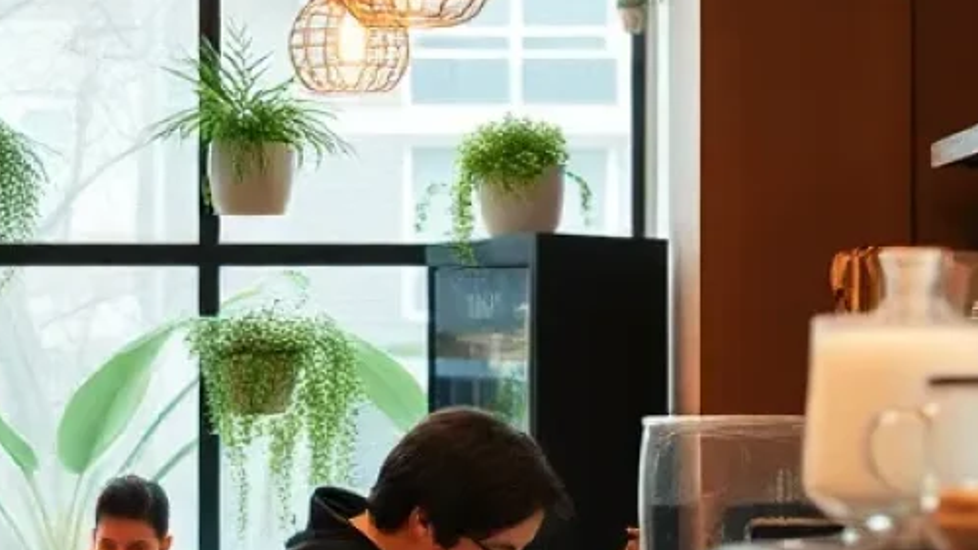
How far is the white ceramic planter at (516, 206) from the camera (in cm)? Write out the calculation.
Edge pixels: (477, 197), (565, 197)
True size ~ 23.5 cm
Size in the image = 565 - 477 = 88 px
Focal length ~ 2890 px
Depth = focal length * true size / size in the image = 2890 * 23.5 / 88 = 771.8 cm
